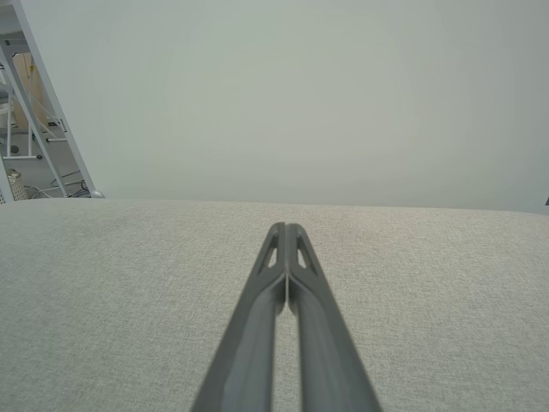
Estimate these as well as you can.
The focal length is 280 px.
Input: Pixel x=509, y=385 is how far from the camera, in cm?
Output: It's about 19.0 cm away.
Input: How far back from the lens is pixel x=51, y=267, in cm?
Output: The camera is 33.2 cm from pixel x=51, y=267.
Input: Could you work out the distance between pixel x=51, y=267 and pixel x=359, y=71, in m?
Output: Roughly 0.568 m.
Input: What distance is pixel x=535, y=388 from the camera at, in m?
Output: Its depth is about 0.186 m.
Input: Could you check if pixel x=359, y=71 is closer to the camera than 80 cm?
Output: Yes.
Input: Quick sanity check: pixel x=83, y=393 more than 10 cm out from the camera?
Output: Yes.
